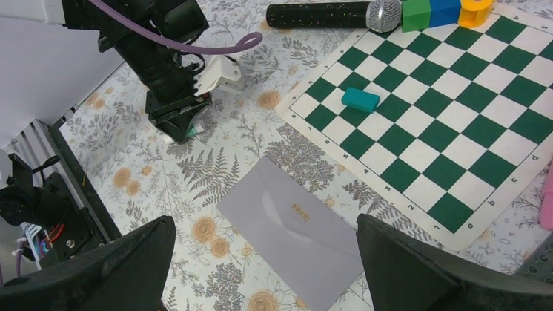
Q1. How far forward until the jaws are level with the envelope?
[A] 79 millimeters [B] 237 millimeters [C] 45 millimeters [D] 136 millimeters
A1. [D]

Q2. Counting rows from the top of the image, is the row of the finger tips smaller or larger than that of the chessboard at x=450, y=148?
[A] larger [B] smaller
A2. [A]

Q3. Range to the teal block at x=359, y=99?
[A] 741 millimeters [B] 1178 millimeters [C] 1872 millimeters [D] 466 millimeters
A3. [D]

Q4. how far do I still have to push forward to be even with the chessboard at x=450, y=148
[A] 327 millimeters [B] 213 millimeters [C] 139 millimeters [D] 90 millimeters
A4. [B]

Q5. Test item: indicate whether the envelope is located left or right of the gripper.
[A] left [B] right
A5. [B]

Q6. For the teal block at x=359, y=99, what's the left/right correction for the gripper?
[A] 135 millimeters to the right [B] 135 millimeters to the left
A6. [A]

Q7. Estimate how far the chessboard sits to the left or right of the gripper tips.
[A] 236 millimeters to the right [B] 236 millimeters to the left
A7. [A]

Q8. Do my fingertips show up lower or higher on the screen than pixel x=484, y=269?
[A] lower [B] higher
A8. [B]

